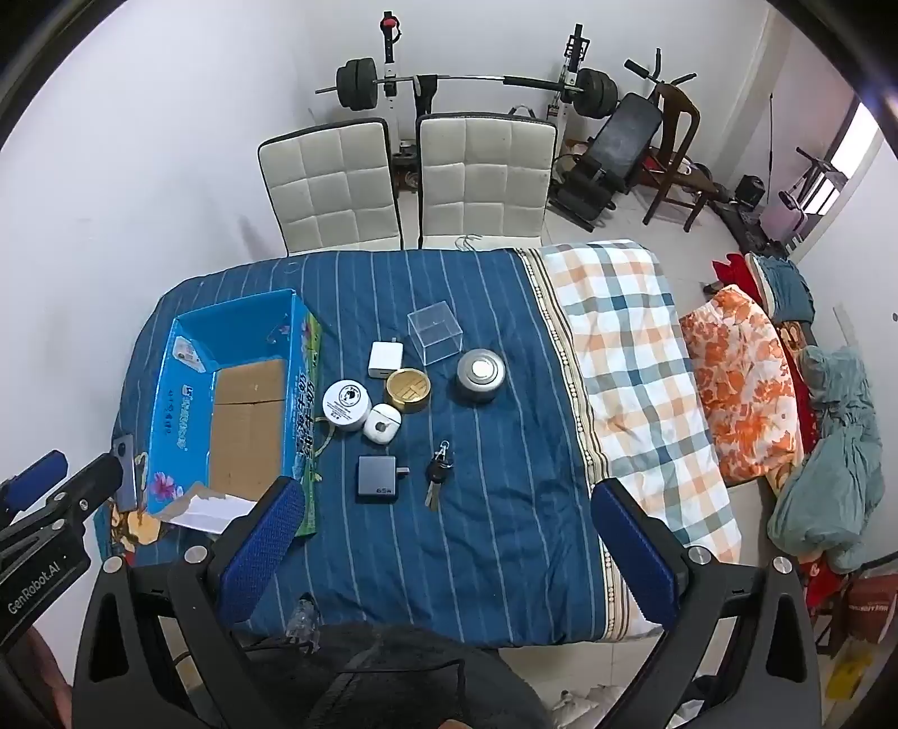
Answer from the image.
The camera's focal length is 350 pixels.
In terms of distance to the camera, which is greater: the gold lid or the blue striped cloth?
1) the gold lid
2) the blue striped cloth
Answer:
1)
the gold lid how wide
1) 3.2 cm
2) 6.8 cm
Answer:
2)
